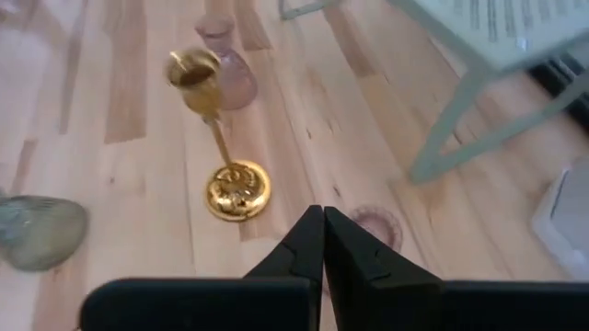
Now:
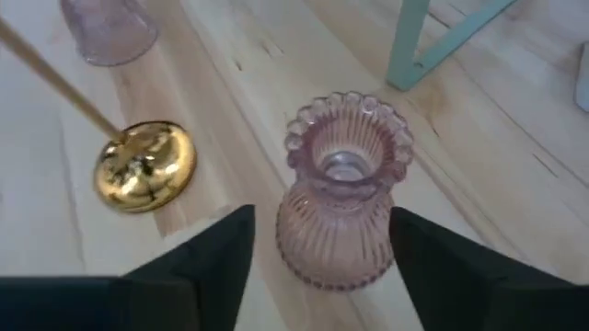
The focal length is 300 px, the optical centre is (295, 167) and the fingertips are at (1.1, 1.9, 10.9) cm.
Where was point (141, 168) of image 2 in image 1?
[238, 192]
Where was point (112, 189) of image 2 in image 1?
[218, 202]
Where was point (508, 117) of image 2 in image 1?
[481, 223]
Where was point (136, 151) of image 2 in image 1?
[237, 180]
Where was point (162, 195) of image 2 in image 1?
[246, 213]
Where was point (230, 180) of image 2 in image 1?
[290, 216]
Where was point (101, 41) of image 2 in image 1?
[221, 91]
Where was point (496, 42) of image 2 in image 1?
[489, 165]
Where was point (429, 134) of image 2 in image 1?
[425, 222]
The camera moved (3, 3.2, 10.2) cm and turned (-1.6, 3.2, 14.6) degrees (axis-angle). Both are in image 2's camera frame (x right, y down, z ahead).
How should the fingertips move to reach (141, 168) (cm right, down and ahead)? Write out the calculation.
In image 1: (238, 192)
Lens distortion: small
Corrected for the turn = (238, 192) rotated by (1.6, -3.2, -14.6) degrees = (228, 200)
Parallax in x = 228 - 141 = 87 px
Pixels from centre = 228 - 295 = -67 px
Depth = (focal length * move right - pixels from centre * move ahead) / parallax = (300 * 3 - (-67) * 10.2) / 87 = (900 - (-683.4)) / 87 = 1583.4 / 87 = 18.2 cm
Right of the camera = (x - centre x) * depth / focal length = (141 - 295) * 18.2 / 300 = -9.3 cm
Down from the camera = (y - centre y) * depth / focal length = (168 - 167) * 18.2 / 300 = 0.1 cm
From the fingertips = (right, down, depth) - fingertips = (-9.3, 0.1, 18.2) - (1.1, 1.9, 10.9) = (-10.4, -1.8, 7.3) cm
Between the fingers? no
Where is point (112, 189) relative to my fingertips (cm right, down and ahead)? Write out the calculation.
In image 1: (218, 202)
Lens distortion: small
Corrected for the turn = (218, 202) rotated by (1.6, -3.2, -14.6) degrees = (211, 215)
Parallax in x = 211 - 112 = 99 px
Pixels from centre = 211 - 295 = -84 px
Depth = (focal length * move right - pixels from centre * move ahead) / parallax = (300 * 3 - (-84) * 10.2) / 99 = (900 - (-856.8)) / 99 = 1756.8 / 99 = 17.7 cm
Right of the camera = (x - centre x) * depth / focal length = (112 - 295) * 17.7 / 300 = -10.8 cm
Down from the camera = (y - centre y) * depth / focal length = (189 - 167) * 17.7 / 300 = 1.3 cm
From the fingertips = (right, down, depth) - fingertips = (-10.8, 1.3, 17.7) - (1.1, 1.9, 10.9) = (-11.9, -0.6, 6.8) cm
Between the fingers? no
